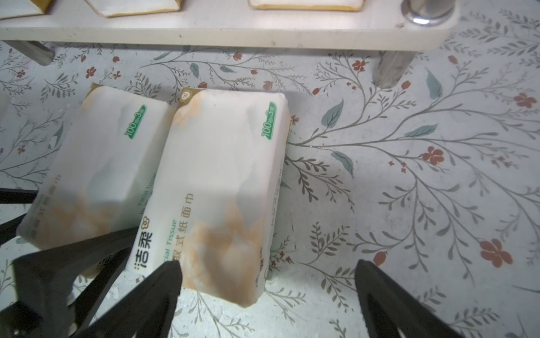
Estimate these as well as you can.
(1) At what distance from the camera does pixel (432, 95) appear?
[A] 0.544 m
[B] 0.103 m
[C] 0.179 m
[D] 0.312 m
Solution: [C]
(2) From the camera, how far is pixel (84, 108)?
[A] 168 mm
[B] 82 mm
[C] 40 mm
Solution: [A]
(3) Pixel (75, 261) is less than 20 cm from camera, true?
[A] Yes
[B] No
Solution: [A]
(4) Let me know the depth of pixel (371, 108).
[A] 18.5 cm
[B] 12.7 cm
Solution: [A]
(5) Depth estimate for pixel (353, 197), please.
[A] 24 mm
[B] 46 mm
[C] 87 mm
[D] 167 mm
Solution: [D]
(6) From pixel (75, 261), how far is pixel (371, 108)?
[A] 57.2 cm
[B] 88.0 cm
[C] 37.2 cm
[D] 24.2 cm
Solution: [D]
